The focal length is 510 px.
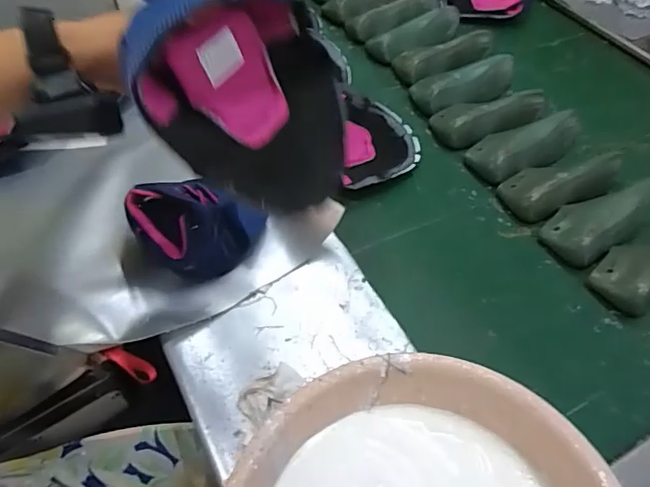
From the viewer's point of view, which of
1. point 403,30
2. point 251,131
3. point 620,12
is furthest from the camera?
point 620,12

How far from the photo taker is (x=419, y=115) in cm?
91.7

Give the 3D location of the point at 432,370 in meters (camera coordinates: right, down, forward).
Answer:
(0.096, 0.113, 0.450)

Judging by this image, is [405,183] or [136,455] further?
[405,183]

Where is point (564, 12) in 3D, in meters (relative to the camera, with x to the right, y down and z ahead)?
(0.541, -0.522, 1.146)

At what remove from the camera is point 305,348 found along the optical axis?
22.98 inches

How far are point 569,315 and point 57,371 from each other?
627 mm

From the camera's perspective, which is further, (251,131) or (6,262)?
(6,262)

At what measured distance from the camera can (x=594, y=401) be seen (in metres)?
0.589

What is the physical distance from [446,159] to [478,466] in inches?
20.99

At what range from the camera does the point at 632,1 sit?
3.798 ft

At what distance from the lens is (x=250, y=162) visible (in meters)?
0.399

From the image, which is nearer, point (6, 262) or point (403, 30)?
point (6, 262)

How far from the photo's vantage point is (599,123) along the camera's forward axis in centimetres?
95.7

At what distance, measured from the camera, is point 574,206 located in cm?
75.5

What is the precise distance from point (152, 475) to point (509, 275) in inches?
20.15

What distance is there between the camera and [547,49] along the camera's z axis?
1075 mm

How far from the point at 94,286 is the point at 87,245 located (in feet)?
0.240

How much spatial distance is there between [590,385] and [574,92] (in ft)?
2.112

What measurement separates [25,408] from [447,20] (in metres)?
0.964

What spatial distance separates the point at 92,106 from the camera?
369 mm

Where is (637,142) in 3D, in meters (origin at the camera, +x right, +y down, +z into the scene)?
(0.568, -0.184, 0.922)

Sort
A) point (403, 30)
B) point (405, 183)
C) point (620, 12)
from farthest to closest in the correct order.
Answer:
point (620, 12), point (403, 30), point (405, 183)
